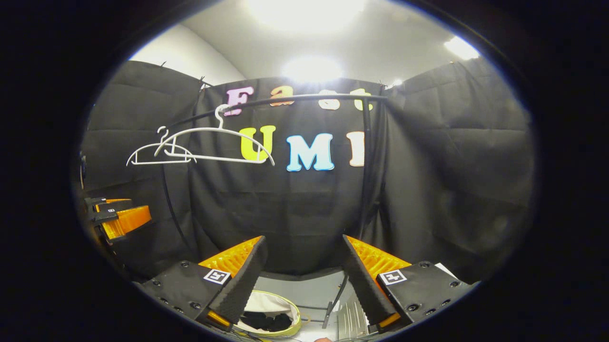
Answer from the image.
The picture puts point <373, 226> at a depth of 104 centimeters.
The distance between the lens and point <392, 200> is 87 centimeters.
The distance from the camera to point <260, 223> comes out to 102 centimeters.
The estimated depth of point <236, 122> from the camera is 113 centimeters.
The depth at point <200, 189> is 102 centimeters.
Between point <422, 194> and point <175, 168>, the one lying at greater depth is point <175, 168>.
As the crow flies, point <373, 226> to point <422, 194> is 50 centimeters.
